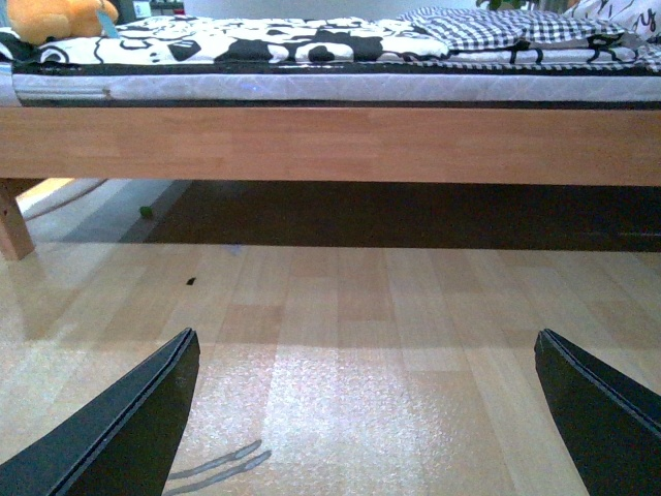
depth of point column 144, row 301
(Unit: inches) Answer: 39.3 in.
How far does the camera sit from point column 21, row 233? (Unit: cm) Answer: 114.8 cm.
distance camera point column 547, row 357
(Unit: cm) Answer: 9.6 cm.
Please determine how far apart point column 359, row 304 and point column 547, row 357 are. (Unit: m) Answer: 0.902 m.
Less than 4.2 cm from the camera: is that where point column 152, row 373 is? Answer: No.
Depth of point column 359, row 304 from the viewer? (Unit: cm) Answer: 99.2 cm.
